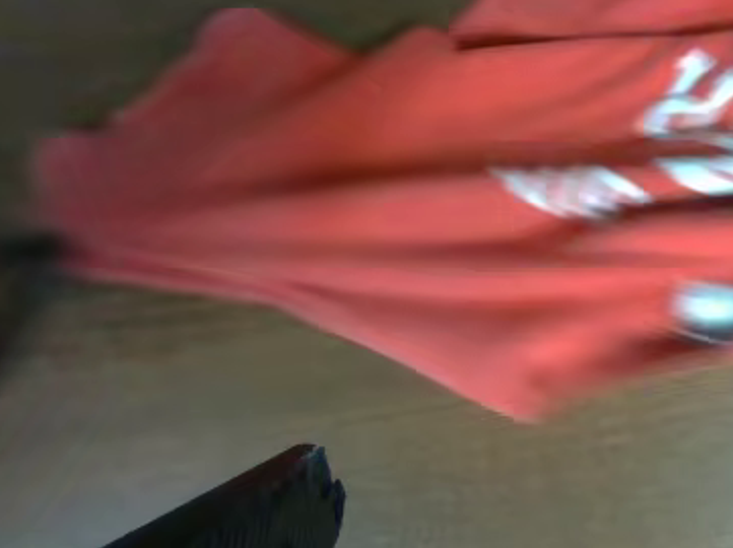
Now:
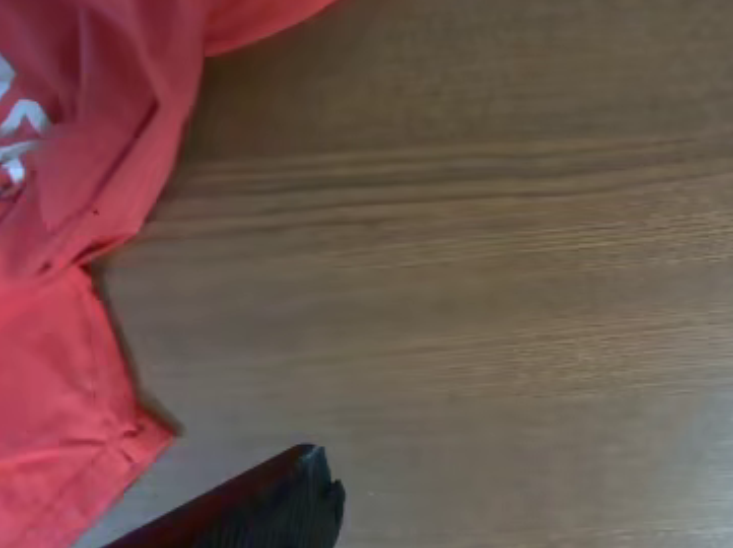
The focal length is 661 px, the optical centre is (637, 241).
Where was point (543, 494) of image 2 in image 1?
[586, 539]
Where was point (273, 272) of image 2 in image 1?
[321, 339]
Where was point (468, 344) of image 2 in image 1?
hidden
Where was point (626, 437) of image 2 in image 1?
[663, 478]
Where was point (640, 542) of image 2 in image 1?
out of view
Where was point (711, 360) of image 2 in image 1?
out of view
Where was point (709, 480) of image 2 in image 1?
out of view
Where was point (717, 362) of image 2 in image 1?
out of view
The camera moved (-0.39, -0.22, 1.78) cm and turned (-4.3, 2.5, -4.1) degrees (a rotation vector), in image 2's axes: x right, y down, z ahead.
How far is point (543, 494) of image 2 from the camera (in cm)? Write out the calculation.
In image 1: (586, 539)
Lens distortion: small
With the camera's turn undone = (586, 539) rotated by (4.3, -2.5, 4.1) degrees = (540, 477)
Parallax in y = 477 - 494 = -17 px
Pixels from centre = 477 - 241 = 236 px
Depth = (focal length * move down - pixels from centre * move ahead) / parallax = (661 * (-0.22) - 236 * 1.78) / (-17) = (-145.42 - 420.08) / (-17) = -565.5 / (-17) = 33.3 cm
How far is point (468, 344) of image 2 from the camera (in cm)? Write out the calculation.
In image 1: hidden, so can't triangulate
Depth by eye ~ 33.5 cm
